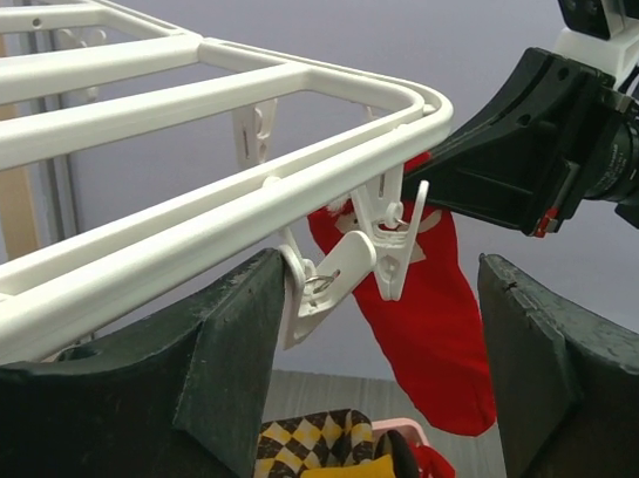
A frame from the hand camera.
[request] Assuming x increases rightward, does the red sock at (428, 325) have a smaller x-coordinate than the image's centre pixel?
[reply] No.
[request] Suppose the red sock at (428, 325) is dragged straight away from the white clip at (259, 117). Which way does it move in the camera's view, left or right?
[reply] Right.
